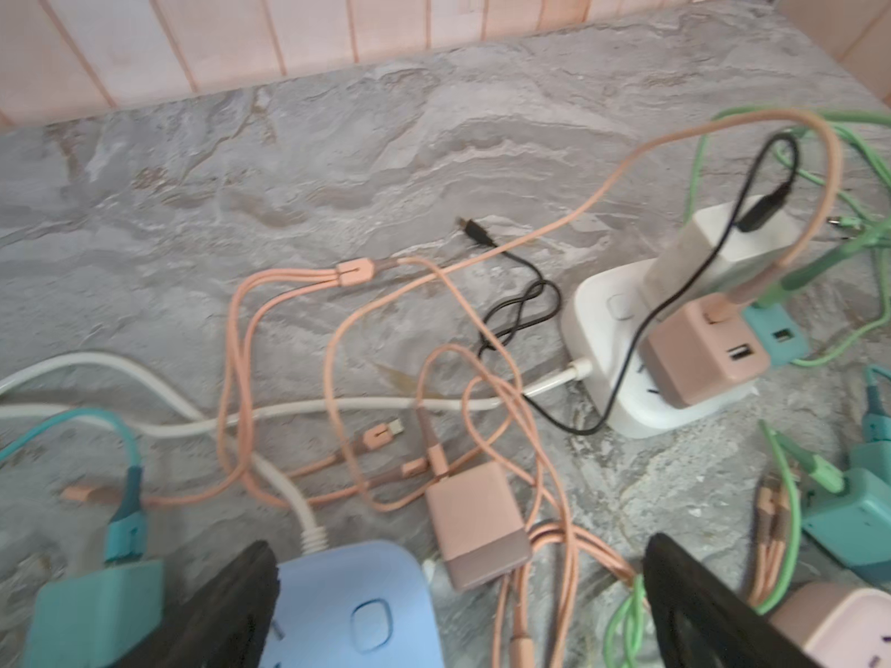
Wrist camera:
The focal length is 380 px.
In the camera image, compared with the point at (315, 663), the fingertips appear higher.
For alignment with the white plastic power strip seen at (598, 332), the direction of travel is right.
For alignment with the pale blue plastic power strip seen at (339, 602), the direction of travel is left.
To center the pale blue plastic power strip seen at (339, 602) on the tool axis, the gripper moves 5.0 centimetres to the left and 7.7 centimetres down.
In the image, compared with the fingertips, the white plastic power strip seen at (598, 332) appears higher.
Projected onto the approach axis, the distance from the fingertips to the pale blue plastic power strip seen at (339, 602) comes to 3.6 centimetres.
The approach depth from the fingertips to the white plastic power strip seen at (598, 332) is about 14.1 centimetres.
